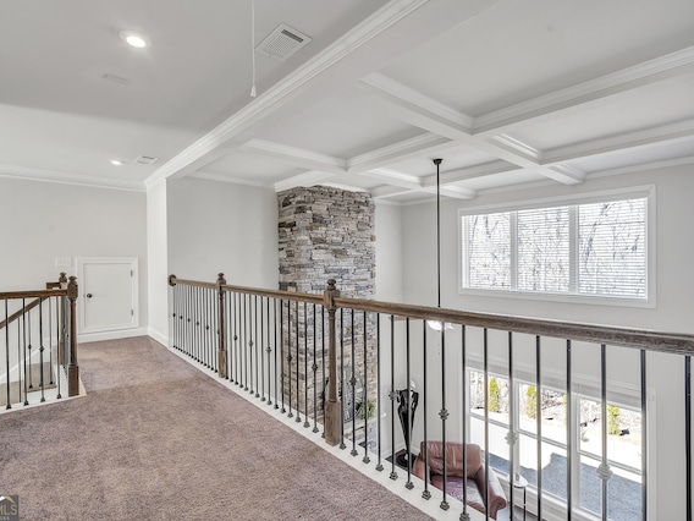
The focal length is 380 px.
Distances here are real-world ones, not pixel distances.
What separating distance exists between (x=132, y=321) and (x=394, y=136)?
4.70 metres

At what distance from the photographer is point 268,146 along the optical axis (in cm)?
394

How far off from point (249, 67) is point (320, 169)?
222 centimetres

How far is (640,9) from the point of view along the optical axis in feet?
6.51

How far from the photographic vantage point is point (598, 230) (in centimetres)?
552

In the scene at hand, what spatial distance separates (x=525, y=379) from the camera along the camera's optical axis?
6.18 m

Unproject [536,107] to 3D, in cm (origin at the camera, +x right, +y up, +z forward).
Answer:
(149, 121, 302)

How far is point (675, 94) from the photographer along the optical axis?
303 centimetres

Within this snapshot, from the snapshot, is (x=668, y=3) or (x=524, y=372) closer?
(x=668, y=3)

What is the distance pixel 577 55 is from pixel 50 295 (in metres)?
4.38

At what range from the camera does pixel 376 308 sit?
2.13m

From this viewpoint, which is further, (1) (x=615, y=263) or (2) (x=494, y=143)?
(1) (x=615, y=263)

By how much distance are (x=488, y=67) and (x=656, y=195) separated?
12.8 feet

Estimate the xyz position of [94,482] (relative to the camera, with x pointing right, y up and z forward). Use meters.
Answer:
(-1.40, -1.23, 2.03)

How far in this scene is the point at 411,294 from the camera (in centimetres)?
794

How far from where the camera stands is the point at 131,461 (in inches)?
88.2

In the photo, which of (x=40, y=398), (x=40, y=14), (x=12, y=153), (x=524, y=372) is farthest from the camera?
(x=524, y=372)

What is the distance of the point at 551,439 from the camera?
6.05 meters

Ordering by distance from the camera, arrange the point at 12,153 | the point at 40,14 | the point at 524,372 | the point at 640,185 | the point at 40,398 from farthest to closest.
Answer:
the point at 524,372, the point at 640,185, the point at 12,153, the point at 40,398, the point at 40,14

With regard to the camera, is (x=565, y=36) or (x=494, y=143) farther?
(x=494, y=143)

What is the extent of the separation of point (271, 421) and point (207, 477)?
76 centimetres

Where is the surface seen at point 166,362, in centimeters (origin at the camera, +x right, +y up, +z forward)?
(-210, -119, 429)

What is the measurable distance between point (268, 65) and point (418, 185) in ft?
12.7
